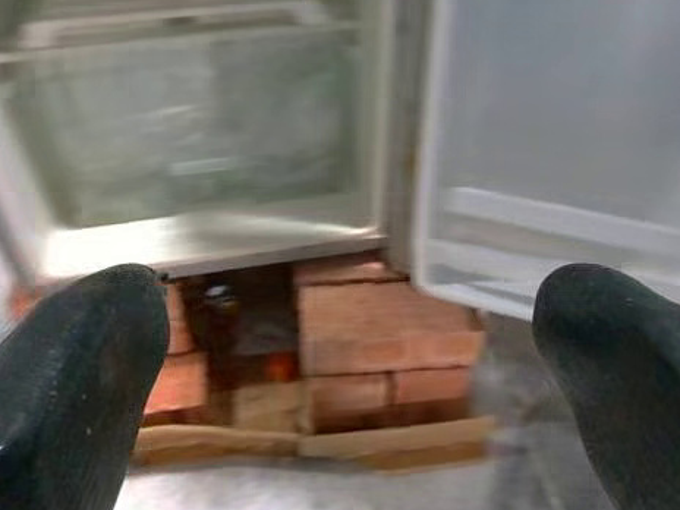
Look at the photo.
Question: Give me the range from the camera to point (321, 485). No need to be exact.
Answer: 748 mm

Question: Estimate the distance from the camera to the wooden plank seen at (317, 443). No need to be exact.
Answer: 738 mm

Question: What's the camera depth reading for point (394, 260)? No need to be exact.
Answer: 715 mm

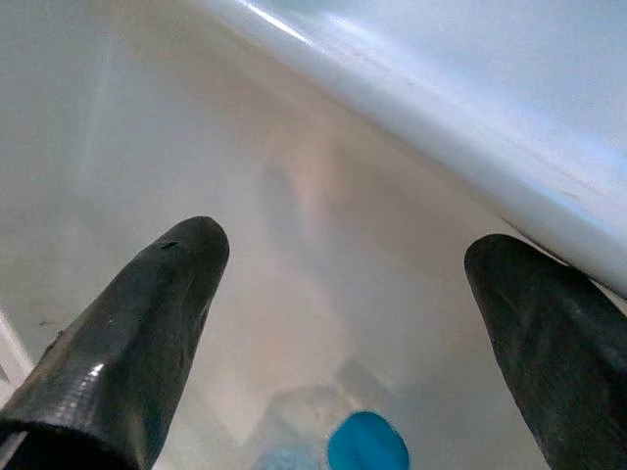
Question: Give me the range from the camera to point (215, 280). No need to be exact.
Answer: 88 mm

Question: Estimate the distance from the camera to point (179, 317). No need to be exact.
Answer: 72 mm

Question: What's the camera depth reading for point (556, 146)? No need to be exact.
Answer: 101 mm

